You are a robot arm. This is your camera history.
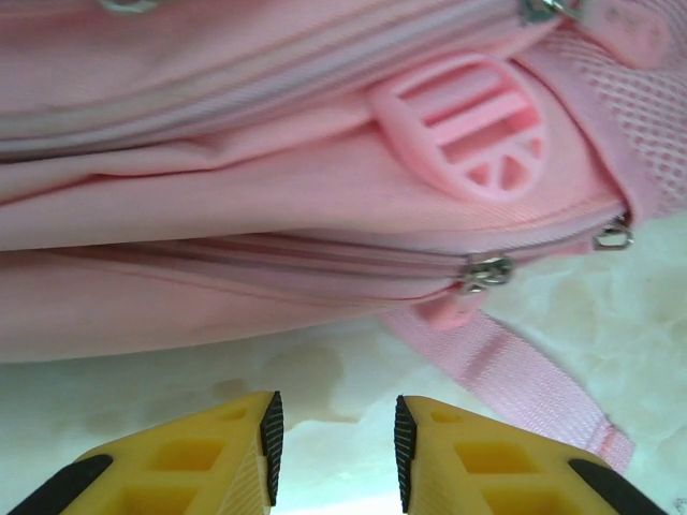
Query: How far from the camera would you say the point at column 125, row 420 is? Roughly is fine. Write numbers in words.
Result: Twelve centimetres.
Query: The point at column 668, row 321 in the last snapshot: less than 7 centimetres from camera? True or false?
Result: False.
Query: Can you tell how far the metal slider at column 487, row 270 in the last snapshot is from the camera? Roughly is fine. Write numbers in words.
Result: Eleven centimetres.
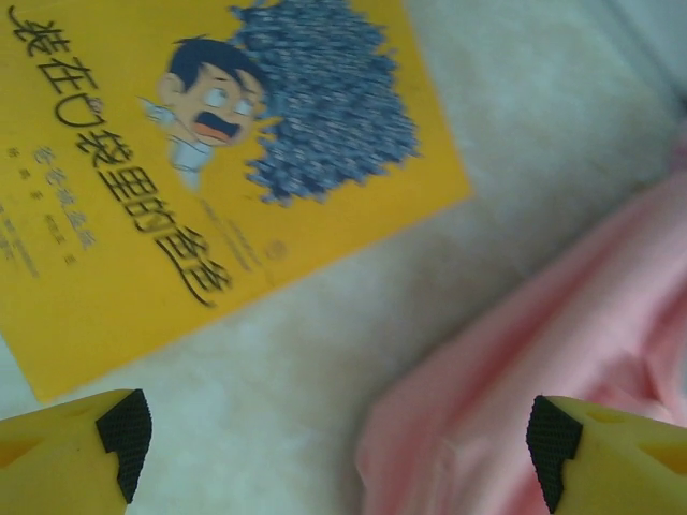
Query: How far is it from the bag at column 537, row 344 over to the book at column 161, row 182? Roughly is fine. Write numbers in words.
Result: Seventeen centimetres.
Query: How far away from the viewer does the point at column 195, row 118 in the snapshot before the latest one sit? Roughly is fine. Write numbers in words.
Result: Nine centimetres.
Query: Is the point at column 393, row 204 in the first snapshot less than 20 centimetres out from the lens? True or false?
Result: True.
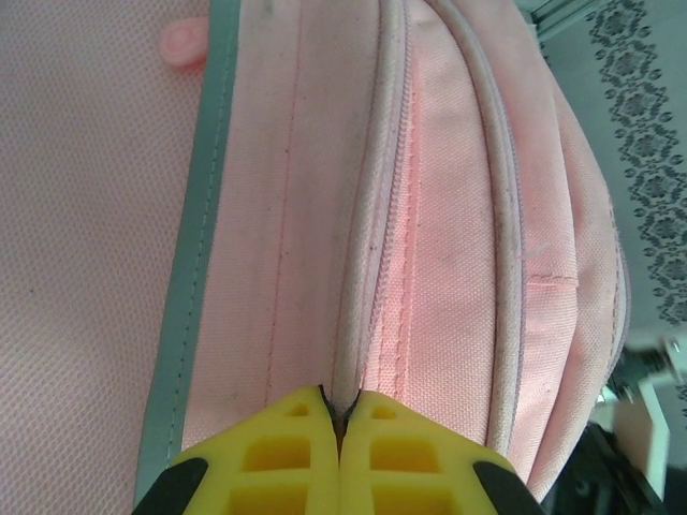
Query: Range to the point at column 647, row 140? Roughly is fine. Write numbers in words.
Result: Fifty-nine centimetres.
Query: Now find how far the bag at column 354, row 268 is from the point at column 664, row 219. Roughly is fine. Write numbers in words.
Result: Sixty-eight centimetres.
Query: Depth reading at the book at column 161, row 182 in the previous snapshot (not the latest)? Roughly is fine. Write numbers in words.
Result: Seventeen centimetres.
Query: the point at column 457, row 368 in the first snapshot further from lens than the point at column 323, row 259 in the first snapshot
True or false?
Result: True.
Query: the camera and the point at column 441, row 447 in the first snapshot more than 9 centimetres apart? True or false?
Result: False.
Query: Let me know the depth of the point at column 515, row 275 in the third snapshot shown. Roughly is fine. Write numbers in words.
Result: Twelve centimetres.
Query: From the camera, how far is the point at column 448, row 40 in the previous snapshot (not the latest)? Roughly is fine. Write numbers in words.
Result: Twenty-three centimetres.
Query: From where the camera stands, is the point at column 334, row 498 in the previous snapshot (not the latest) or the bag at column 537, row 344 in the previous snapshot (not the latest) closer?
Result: The bag at column 537, row 344 in the previous snapshot (not the latest).
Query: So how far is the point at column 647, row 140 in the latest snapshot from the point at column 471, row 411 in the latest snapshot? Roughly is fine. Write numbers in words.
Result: Sixty-six centimetres.
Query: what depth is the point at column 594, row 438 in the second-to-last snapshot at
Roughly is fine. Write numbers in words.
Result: Seven centimetres.
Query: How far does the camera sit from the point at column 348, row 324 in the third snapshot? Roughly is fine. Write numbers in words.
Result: Nine centimetres.
